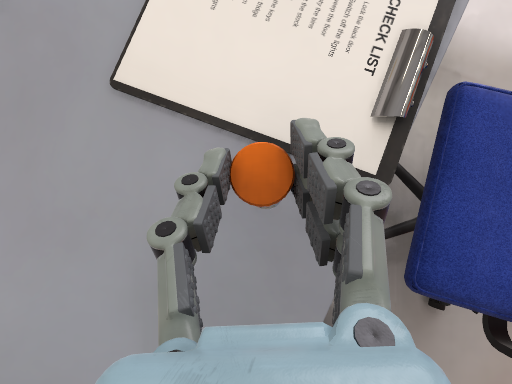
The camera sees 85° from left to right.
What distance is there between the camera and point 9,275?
0.959 ft

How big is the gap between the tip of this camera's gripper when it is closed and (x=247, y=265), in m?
0.160

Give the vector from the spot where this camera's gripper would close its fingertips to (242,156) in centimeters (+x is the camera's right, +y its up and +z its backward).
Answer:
(-1.0, 0.6, 0.1)

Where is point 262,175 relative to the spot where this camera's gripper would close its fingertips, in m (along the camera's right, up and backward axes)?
(0.000, -0.004, 0.002)

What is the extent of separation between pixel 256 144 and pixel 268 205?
0.032 metres

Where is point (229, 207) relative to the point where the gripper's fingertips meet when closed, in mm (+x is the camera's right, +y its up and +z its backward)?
(-30, -28, -141)

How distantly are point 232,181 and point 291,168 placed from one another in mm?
31

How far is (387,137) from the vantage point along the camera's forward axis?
0.280m

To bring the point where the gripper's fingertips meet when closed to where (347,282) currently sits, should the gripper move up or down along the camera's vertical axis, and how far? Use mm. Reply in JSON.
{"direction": "down", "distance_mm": 36}

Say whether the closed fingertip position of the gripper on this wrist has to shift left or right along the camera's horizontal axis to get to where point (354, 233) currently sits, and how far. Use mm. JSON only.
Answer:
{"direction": "right", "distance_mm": 24}

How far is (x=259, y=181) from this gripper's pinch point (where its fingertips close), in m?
0.008

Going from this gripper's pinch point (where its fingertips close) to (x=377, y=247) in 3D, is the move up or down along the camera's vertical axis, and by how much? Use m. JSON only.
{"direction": "down", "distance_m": 0.028}

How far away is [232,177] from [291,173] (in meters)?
0.030

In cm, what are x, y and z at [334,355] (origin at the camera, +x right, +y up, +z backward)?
(1.5, -3.0, -5.1)

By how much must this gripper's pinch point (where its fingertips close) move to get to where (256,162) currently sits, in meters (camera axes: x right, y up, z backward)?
(-0.003, 0.003, 0.002)

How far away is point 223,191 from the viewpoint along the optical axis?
0.135 m

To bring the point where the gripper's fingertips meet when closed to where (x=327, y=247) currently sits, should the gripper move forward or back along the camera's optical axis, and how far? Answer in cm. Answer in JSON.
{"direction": "back", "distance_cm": 3.2}

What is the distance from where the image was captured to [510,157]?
22.21 inches

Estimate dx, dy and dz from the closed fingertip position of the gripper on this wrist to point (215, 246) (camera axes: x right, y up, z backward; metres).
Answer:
(-0.044, -0.068, -0.138)

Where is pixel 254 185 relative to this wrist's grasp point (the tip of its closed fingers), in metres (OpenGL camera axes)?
(-0.004, -0.009, 0.003)
